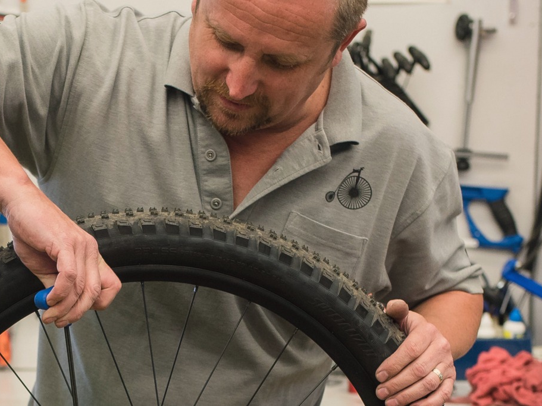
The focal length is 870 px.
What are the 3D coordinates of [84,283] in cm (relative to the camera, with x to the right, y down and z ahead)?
(-14, 6, 65)

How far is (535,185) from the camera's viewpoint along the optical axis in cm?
265

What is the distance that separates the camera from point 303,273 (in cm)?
75

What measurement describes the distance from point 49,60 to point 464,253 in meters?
0.58

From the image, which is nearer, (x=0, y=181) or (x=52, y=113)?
(x=0, y=181)

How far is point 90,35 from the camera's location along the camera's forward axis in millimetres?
988

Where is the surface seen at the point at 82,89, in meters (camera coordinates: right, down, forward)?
(-0.21, -0.13, 0.97)

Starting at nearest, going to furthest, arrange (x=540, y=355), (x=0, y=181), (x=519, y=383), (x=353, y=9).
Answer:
(x=0, y=181)
(x=353, y=9)
(x=519, y=383)
(x=540, y=355)

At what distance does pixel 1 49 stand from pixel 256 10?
26cm

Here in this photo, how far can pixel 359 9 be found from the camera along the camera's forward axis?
3.04 feet

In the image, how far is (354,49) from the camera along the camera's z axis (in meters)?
2.35

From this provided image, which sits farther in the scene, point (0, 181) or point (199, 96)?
point (199, 96)

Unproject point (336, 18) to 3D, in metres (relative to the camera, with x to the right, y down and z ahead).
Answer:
(0.07, -0.19, 0.89)

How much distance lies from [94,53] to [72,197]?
164 mm

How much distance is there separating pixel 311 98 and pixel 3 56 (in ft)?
1.17

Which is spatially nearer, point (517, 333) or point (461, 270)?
point (461, 270)

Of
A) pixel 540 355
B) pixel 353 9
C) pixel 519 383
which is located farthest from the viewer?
pixel 540 355

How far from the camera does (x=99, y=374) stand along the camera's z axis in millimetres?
1003

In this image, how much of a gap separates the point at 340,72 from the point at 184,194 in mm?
259

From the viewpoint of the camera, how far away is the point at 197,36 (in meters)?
0.92

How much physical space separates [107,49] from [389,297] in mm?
501

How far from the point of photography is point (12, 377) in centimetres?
248

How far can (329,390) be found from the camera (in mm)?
2263
